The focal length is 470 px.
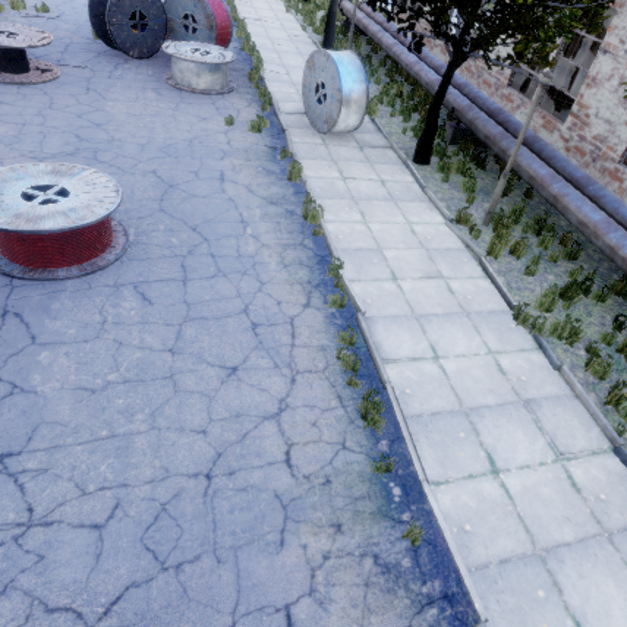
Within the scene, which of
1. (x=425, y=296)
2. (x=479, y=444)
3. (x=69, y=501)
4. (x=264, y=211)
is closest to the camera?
(x=69, y=501)

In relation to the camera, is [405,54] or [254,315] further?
[405,54]

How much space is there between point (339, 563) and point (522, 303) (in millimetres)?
5967

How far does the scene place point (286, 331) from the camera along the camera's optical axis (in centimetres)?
727

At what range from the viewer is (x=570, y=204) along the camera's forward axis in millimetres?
9571

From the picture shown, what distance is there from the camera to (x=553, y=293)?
8.17 meters

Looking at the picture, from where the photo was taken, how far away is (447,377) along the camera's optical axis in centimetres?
692

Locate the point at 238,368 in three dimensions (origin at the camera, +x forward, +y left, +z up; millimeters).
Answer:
(6618, 1004, -760)

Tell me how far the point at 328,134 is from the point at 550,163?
6.11m

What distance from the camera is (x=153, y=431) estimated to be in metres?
5.76

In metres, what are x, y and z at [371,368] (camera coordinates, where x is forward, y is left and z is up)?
(6.89, -0.89, -0.82)

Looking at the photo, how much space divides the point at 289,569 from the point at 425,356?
3.68 metres

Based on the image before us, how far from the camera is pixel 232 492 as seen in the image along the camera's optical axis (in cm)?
527

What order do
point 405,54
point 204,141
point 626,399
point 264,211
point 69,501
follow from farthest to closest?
point 405,54 → point 204,141 → point 264,211 → point 626,399 → point 69,501

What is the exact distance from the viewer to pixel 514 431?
20.6 feet

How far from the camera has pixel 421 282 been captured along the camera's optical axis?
8687 mm

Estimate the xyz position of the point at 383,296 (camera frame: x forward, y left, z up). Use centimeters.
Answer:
(821, -126, 30)

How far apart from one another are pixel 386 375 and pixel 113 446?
11.5 ft

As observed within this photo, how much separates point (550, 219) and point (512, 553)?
9.10 metres

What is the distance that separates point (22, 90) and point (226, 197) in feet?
22.3

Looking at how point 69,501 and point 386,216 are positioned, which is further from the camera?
point 386,216

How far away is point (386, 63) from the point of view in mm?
20150
